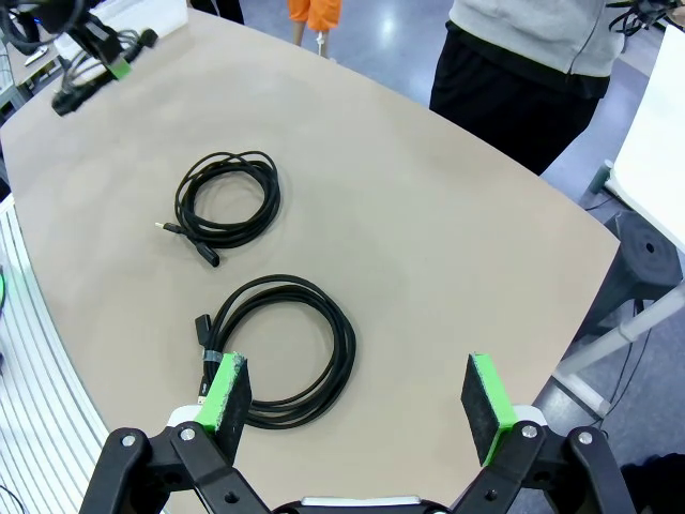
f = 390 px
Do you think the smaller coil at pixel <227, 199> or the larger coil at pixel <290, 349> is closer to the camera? larger coil
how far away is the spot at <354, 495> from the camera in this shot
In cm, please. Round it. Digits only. 32
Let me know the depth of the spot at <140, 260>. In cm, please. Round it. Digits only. 45
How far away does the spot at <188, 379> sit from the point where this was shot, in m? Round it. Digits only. 0.38
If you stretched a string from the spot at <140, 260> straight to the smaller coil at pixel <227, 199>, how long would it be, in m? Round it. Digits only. 0.14
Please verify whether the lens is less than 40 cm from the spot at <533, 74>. no
